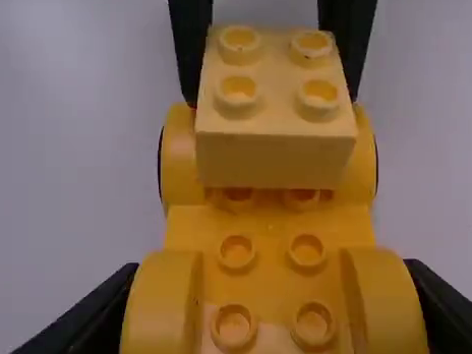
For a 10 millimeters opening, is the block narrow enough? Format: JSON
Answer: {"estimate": false}
